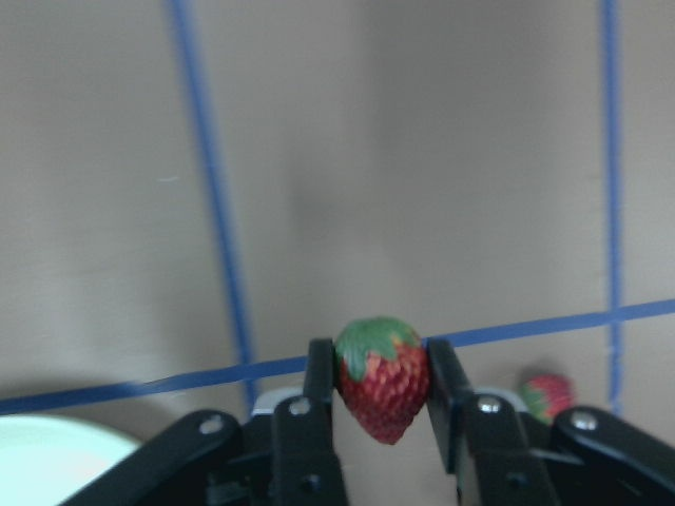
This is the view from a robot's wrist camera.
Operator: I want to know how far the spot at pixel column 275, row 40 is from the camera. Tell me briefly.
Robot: The spot at pixel column 275, row 40 sits about 25.3cm away.
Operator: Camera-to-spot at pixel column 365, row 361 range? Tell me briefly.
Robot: Depth: 14.0cm.
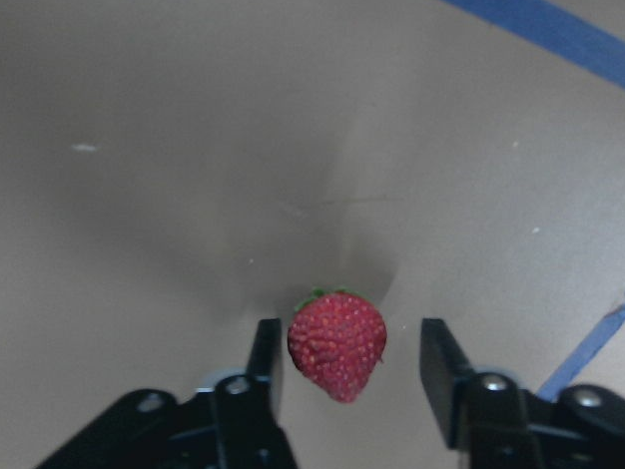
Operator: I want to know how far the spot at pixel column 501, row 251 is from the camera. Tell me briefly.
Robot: The spot at pixel column 501, row 251 sits about 15.2cm away.
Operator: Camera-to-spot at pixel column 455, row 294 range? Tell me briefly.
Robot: Depth: 16.0cm.
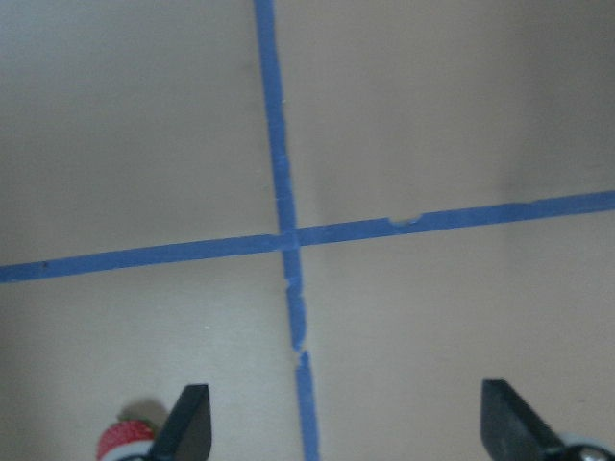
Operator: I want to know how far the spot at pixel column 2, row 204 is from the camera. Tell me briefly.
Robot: The spot at pixel column 2, row 204 sits about 24.4cm away.
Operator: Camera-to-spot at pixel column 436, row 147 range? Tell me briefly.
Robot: Depth: 23.0cm.
